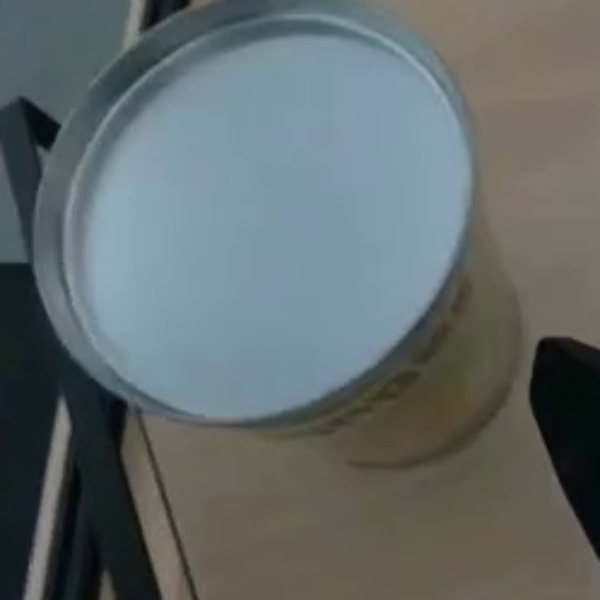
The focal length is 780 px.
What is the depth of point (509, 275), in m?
0.186
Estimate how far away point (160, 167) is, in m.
0.125
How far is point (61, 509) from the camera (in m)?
0.372
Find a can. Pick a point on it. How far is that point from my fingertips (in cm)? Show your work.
Where the fingertips would meet: pixel (282, 378), depth ~ 11.0 cm
Can: pixel (273, 234), depth ~ 11.4 cm
Ahead = object depth - fingertip depth = 11.4 - 11.0 = 0.4 cm
Right of the fingertips ~ -0.1 cm
Down from the fingertips ~ -2.0 cm
Straight-line distance = sqrt(ahead**2 + right**2 + down**2) = sqrt(0.4**2 + (-0.1)**2 + (-2.0)**2) = 2.0 cm
